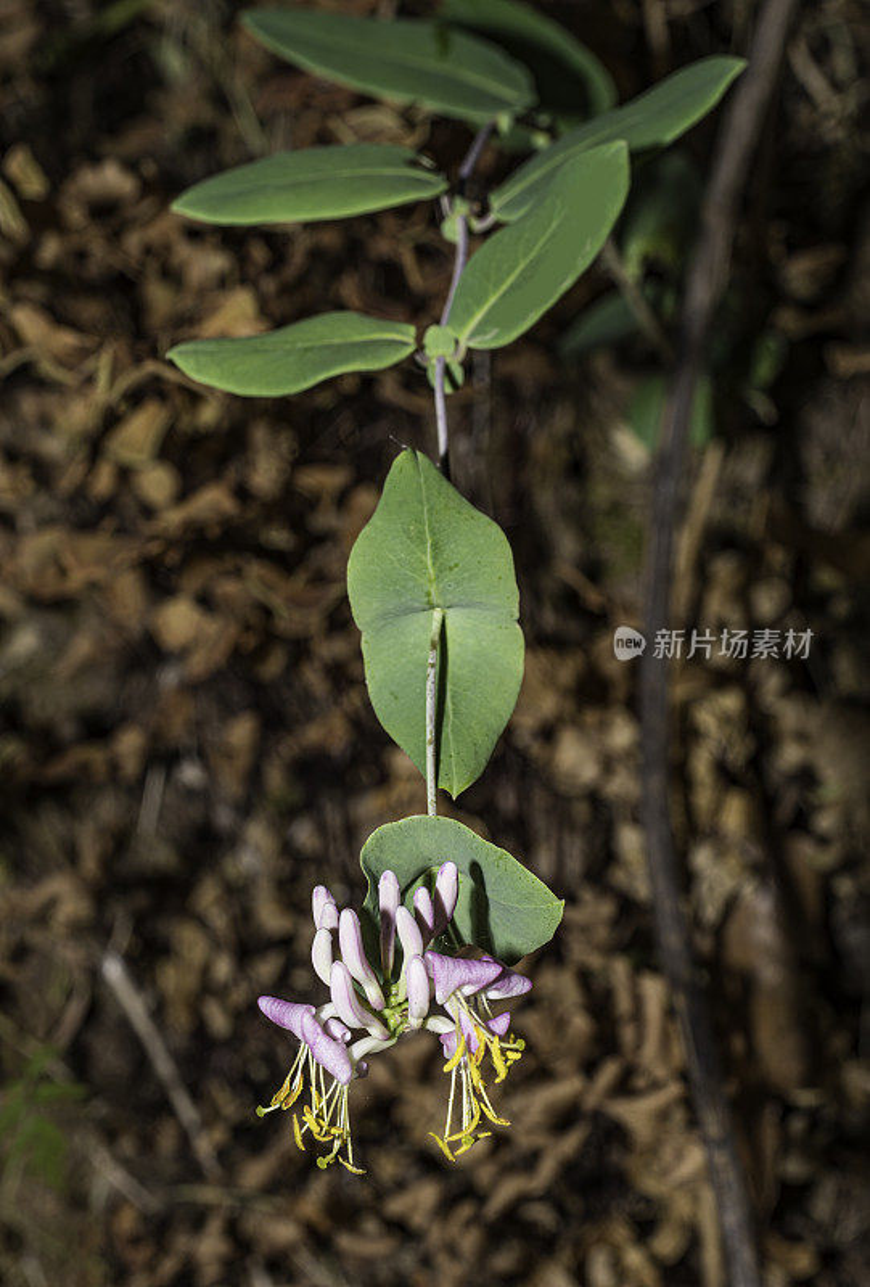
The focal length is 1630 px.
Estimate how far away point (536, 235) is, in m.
0.258
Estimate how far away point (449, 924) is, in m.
0.244
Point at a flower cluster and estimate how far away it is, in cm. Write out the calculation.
Position in the image: (393, 1017)
Opposite edges: (319, 1165), (457, 872)
Span in pixels = √((457 − 319)² + (1165 − 872)²) = 324 px
True span ≈ 4.7 cm
Distance from the camera = focal length × true span ÷ span in pixels = 1630 × 4.7 ÷ 324 = 23.6 cm
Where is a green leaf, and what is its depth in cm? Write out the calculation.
Position in the image: (406, 602)
Opposite edges: (412, 451), (463, 789)
Span in pixels = √((463 − 412)² + (789 − 451)²) = 342 px
True span ≈ 5.2 cm
Distance from the camera = focal length × true span ÷ span in pixels = 1630 × 5.2 ÷ 342 = 24.8 cm
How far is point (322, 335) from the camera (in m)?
0.267
